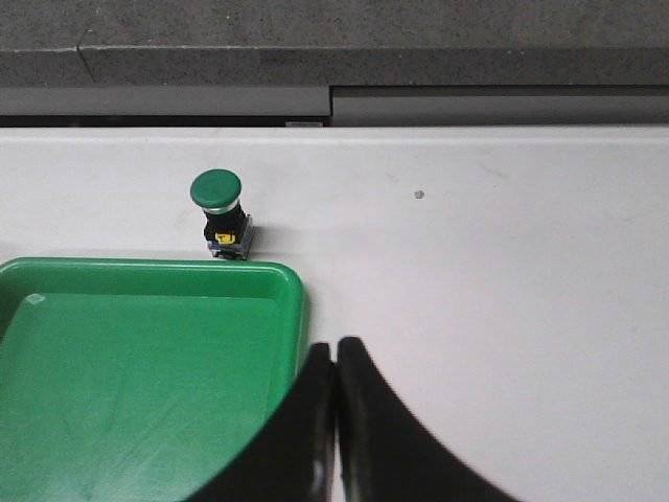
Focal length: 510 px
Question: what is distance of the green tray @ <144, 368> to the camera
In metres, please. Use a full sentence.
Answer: Seen from the camera, the green tray @ <144, 368> lies at a depth of 0.382 metres.

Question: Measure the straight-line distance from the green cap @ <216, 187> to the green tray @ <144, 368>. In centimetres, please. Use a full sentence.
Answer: Taking depth into account, the green cap @ <216, 187> and the green tray @ <144, 368> are 14.4 centimetres apart.

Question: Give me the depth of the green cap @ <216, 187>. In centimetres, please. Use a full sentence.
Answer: The green cap @ <216, 187> is at a depth of 38.5 centimetres.

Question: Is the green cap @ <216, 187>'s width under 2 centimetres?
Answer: Nope.

